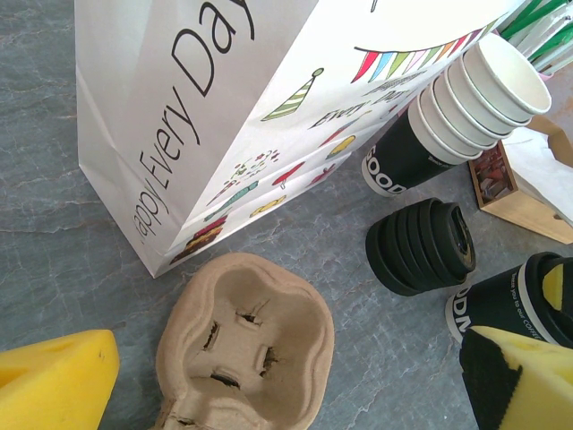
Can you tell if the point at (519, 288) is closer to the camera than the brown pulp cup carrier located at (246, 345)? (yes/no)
No.
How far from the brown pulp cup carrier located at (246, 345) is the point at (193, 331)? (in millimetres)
62
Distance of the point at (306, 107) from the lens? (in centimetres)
14
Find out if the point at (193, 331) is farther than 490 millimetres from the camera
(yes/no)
No.
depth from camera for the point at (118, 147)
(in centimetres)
19
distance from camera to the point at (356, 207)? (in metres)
0.40
